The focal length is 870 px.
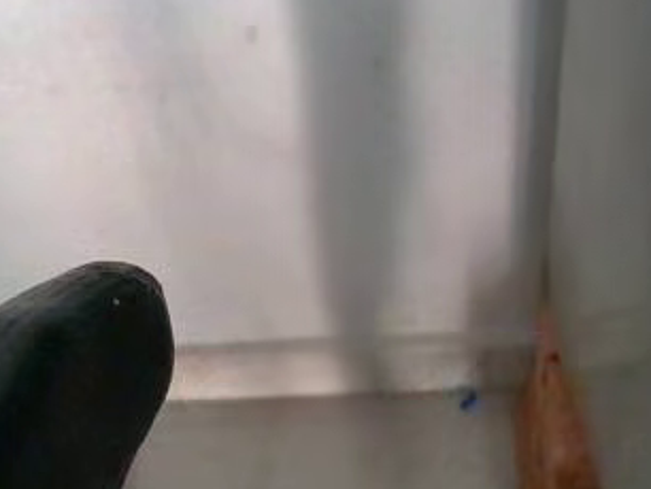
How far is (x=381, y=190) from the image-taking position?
0.715 metres

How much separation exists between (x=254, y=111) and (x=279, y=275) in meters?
0.186

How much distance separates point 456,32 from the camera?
608 millimetres

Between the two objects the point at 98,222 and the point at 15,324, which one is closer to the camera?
the point at 15,324

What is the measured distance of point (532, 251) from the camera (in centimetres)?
75.9

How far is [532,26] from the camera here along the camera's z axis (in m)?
0.602

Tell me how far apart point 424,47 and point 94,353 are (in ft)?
1.849

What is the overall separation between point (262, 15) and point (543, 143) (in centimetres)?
23.8

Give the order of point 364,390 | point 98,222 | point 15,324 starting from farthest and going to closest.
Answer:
1. point 364,390
2. point 98,222
3. point 15,324

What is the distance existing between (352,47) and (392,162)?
111mm

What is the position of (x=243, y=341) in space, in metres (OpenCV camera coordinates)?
(-0.082, 0.097, 0.868)

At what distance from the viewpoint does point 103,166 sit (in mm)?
707

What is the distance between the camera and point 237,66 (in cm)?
63.5

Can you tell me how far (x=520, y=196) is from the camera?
71.6 cm

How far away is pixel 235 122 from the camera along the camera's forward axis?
670 millimetres

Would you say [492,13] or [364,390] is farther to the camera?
[364,390]

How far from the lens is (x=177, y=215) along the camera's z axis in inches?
29.29

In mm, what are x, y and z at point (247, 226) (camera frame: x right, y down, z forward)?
(-67, -16, 750)

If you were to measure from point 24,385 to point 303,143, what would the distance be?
24.38 inches

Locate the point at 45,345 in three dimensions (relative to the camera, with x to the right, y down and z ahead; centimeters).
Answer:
(-2.4, 0.9, 7.5)

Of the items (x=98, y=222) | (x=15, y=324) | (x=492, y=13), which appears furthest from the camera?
(x=98, y=222)

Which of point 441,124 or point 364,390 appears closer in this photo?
point 441,124

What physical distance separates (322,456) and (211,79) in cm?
41.1
